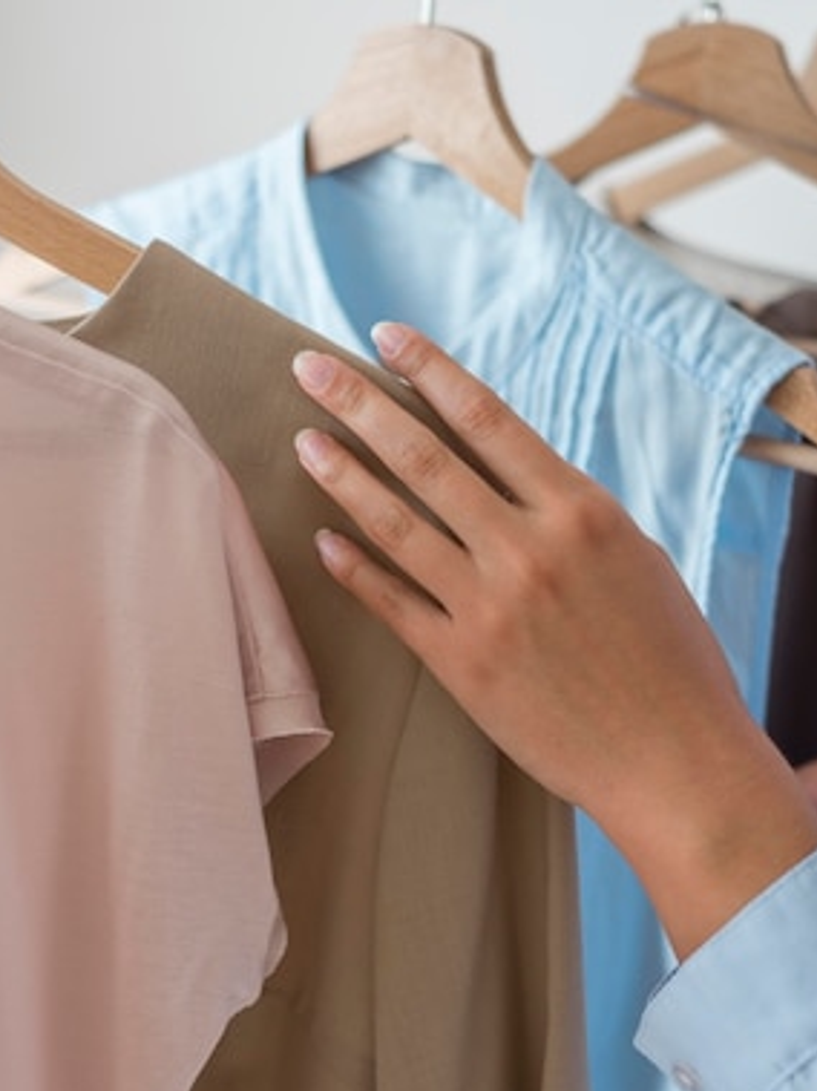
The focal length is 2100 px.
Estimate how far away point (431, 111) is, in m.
0.859
